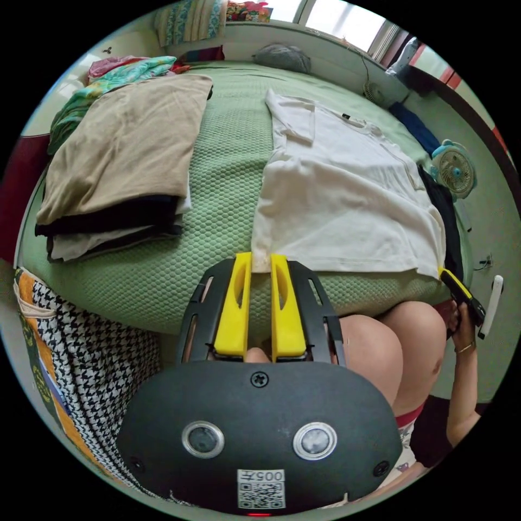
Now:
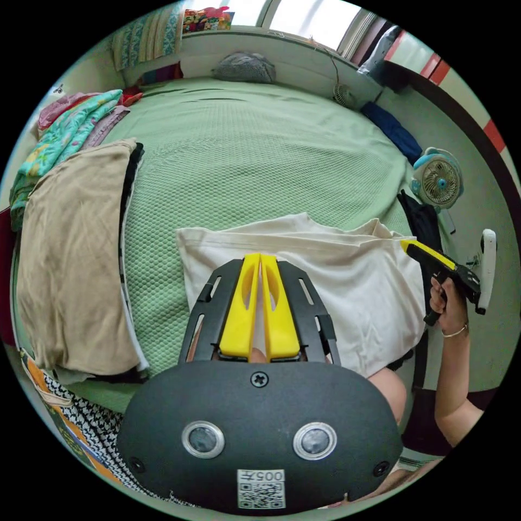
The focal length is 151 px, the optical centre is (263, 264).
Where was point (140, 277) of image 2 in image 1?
[207, 148]
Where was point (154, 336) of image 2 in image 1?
[206, 191]
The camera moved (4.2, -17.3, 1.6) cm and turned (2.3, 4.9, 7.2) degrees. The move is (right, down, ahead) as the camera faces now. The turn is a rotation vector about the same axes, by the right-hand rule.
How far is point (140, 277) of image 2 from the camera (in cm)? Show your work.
Match in image 1: (207, 148)
Lens distortion: too large to triangulate
Estimated depth ~ 16.3 cm
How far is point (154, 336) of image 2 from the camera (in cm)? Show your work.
Match in image 1: (206, 191)
Lens distortion: too large to triangulate
Estimated depth ~ 15.7 cm
